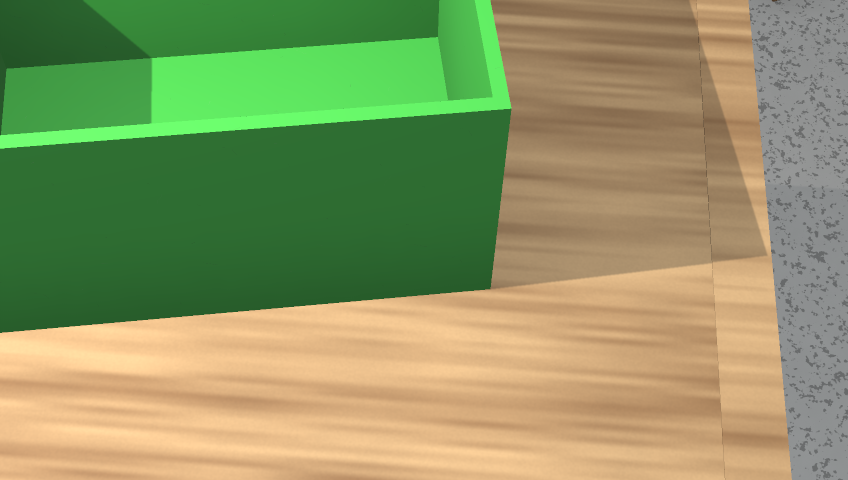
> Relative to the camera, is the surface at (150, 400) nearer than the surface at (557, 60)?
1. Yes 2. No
1. Yes
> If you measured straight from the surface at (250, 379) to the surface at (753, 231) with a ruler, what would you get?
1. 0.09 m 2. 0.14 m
2. 0.14 m
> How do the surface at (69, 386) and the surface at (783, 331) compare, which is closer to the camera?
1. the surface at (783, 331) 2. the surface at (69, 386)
2. the surface at (69, 386)
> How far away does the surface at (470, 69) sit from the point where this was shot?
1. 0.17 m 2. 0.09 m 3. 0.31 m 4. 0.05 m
3. 0.31 m
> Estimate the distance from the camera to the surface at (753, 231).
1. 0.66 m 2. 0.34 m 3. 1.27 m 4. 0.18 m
2. 0.34 m
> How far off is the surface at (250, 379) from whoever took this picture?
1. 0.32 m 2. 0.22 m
1. 0.32 m
